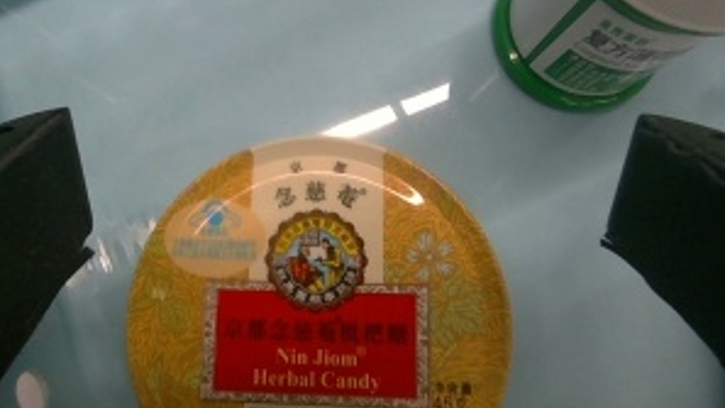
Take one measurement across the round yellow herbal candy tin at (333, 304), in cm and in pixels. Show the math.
Actual span ~ 7.0 cm
Opposite edges: (128, 304), (508, 304)
Span in pixels = 508 - 128 = 380 px
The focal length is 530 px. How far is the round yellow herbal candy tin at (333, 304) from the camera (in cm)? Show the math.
Depth = focal length * actual span / span in pixels = 530 * 7.0 / 380 = 9.8 cm
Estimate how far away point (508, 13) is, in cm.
12.1
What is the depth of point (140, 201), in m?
0.126
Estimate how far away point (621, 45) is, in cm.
9.4
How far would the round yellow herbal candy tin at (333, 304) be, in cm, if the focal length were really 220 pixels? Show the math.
Depth = focal length * actual span / span in pixels = 220 * 7.0 / 380 = 4.1 cm
